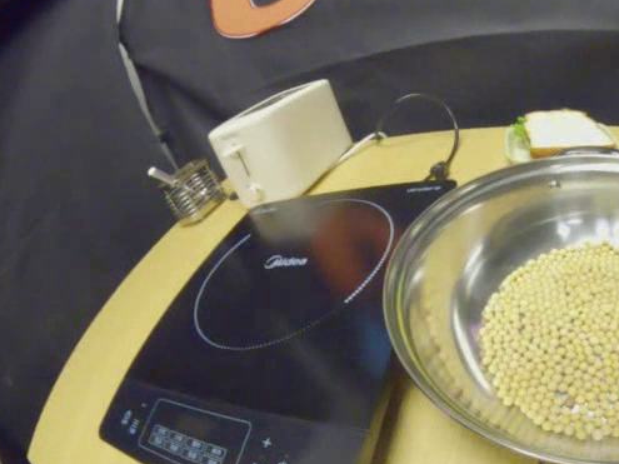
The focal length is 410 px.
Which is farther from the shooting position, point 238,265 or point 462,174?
point 462,174

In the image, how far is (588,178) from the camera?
27.3 cm

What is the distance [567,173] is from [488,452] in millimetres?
257

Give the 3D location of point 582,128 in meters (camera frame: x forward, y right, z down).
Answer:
(0.444, 0.340, -0.184)

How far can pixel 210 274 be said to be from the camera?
16.43 inches

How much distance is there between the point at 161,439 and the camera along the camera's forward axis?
0.25 metres

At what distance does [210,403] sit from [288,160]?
0.40m

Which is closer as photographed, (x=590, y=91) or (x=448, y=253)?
(x=448, y=253)

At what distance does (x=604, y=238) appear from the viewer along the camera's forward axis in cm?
26.0

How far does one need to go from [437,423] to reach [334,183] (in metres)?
0.47

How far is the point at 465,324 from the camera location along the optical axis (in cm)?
24.9

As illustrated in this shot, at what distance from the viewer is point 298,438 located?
203 mm

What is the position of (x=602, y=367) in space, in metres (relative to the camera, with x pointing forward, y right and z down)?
(0.178, 0.170, 0.088)

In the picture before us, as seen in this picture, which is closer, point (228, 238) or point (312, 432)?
point (312, 432)

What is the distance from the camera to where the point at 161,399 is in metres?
0.28

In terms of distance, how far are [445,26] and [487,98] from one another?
0.19 m

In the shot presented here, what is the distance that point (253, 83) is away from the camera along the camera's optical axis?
2.755 ft

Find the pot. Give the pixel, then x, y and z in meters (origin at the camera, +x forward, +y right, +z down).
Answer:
(608, 327), at (0.197, 0.189, 0.064)
